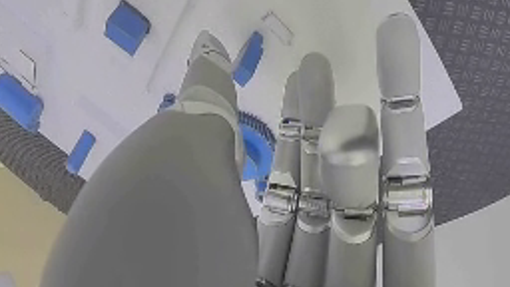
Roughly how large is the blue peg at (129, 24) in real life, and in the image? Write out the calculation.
Physical span: about 2.0 cm
Endpoints: (116, 43), (138, 12)
Span in pixels = sqrt((138 - 116)^2 + (43 - 12)^2) = 38 px
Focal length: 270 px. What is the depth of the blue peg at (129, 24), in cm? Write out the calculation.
Depth = focal length * physical span / span in pixels = 270 * 2.0 / 38 = 14.2 cm
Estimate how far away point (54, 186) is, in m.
0.470
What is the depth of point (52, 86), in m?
0.244
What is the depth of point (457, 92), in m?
0.139
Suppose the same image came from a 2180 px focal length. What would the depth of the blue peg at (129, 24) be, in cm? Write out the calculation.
Depth = focal length * physical span / span in pixels = 2180 * 2.0 / 38 = 114.7 cm
